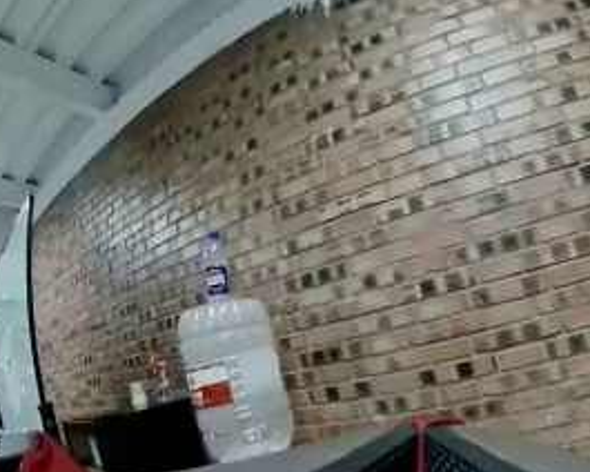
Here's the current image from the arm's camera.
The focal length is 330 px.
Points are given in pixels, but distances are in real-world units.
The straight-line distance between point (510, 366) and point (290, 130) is 104.8 cm.
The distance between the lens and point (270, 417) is 82.6 cm.
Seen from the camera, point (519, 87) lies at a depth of 77.2 cm.
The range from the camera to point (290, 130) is 122.2 cm.
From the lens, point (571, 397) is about 58.8 cm away.
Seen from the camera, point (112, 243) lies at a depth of 186.6 cm.
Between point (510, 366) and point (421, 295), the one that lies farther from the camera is point (421, 295).
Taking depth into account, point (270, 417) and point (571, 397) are 78.3 cm apart.
